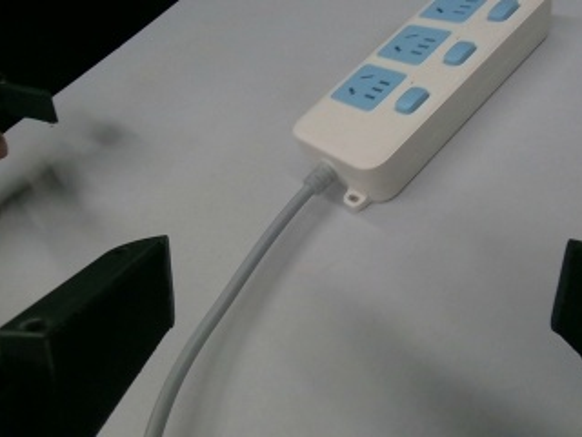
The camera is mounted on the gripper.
(1) depth from camera for the point at (475, 377)
(a) 0.144 m (b) 0.089 m
Solution: a
(2) Which of the two, the point at (524, 146) or the point at (371, 20), is further from the camera?
(a) the point at (524, 146) (b) the point at (371, 20)
Solution: b
(3) Quick one: the strip at (424, 86) or the point at (79, 352), which is farther out from the camera?
(a) the strip at (424, 86) (b) the point at (79, 352)
Solution: a
